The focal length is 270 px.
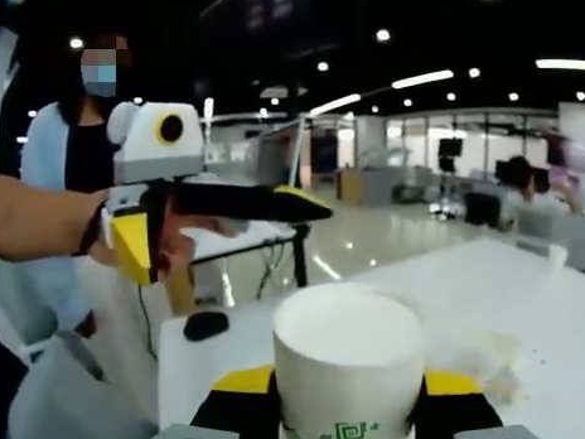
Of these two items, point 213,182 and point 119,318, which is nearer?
point 213,182

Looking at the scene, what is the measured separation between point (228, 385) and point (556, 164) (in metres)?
3.028

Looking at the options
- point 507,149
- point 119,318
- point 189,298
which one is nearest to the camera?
point 119,318

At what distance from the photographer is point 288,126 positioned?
0.613 meters

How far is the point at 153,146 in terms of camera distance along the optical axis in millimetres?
186

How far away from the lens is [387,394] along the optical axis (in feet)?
0.204

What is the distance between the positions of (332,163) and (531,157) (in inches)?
177.60

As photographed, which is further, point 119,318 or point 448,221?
point 448,221

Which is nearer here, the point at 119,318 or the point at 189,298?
the point at 119,318

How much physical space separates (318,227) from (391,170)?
2.266 m

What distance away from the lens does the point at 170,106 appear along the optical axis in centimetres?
19.0

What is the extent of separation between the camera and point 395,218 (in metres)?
4.583

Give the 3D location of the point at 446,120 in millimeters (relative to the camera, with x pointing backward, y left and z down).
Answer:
(-4992, -3315, -2354)

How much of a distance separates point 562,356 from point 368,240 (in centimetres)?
340.4

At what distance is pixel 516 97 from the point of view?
3178 millimetres

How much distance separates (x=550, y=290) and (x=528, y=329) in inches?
9.92

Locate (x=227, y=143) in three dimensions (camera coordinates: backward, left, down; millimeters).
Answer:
(-6272, 1633, -1875)

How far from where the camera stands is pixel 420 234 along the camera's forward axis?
3.691 m

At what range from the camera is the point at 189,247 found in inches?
9.40

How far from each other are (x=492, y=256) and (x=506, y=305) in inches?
13.48

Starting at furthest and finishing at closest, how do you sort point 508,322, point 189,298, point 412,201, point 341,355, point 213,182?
1. point 412,201
2. point 189,298
3. point 508,322
4. point 213,182
5. point 341,355

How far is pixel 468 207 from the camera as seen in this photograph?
385.4 centimetres

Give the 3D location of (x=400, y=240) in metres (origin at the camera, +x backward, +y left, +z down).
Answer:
(-3.534, -1.509, 0.278)
